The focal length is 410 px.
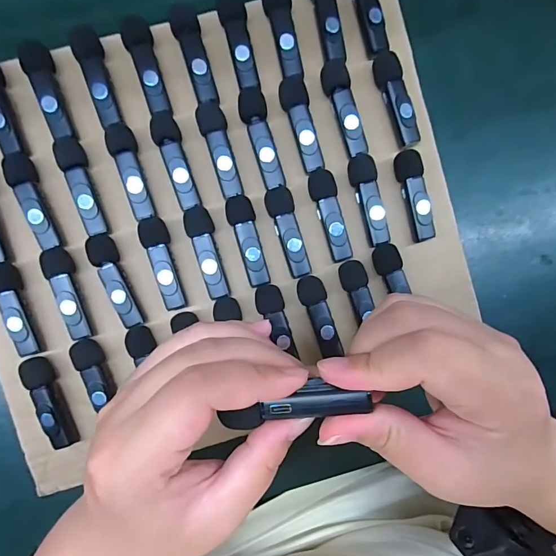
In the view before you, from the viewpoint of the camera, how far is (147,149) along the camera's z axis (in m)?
0.303

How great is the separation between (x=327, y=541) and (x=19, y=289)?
28.4 centimetres

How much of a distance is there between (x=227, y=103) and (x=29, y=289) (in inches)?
7.56

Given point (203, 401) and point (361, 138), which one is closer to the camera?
point (203, 401)

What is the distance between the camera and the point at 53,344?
0.297 meters

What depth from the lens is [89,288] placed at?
30.0 cm

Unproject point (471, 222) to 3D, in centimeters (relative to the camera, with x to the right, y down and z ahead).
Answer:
(15.0, -4.1, 31.1)

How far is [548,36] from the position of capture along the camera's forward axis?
317mm

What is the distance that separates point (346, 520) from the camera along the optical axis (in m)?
0.289

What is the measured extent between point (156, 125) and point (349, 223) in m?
0.149

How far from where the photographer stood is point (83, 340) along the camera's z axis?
287 millimetres

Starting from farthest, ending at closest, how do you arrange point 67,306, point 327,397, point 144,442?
point 67,306 → point 327,397 → point 144,442

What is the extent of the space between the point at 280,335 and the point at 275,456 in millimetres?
132

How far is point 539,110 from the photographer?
31.0 cm

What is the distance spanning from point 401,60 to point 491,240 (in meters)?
0.146

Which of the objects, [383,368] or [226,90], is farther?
[226,90]

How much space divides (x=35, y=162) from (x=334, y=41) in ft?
0.738

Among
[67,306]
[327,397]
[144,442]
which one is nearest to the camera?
[144,442]

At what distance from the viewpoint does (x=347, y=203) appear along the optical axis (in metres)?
0.299

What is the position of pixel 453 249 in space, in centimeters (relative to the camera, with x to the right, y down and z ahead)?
(13.5, -2.0, 30.7)

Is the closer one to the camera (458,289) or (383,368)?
(383,368)

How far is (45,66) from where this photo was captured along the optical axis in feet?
0.970

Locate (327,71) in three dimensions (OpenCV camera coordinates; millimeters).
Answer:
(36, -142, 300)
